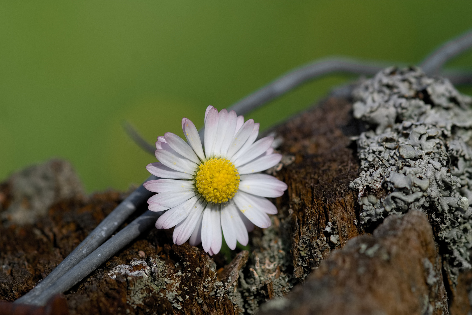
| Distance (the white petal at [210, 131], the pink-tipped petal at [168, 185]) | 0.011m |
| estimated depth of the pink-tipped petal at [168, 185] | 0.077m |
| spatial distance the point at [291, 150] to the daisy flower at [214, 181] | 0.023m |
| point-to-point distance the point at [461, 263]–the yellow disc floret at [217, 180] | 0.041m |
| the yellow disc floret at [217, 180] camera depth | 0.077m |
